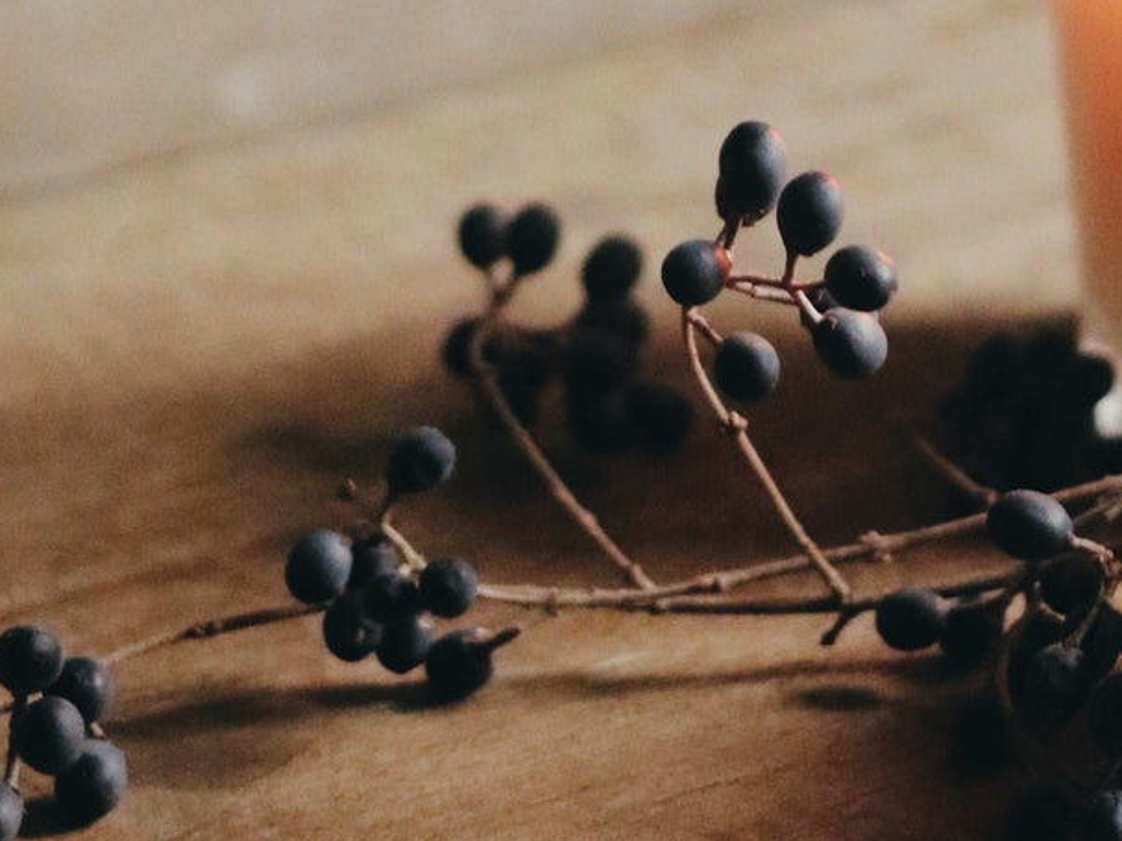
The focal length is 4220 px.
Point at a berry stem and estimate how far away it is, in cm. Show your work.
Location: (716, 601)
Edges: (481, 596), (1015, 579)
Span in pixels = sqrt((1015 - 481)^2 + (596 - 579)^2) = 534 px
True span ≈ 4.9 cm
Depth = focal length * true span / span in pixels = 4220 * 4.9 / 534 = 38.7 cm
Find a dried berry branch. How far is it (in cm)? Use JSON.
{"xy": [962, 618], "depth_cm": 37.5}
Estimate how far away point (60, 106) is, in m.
0.515
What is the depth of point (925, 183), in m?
0.472
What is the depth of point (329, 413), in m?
0.433
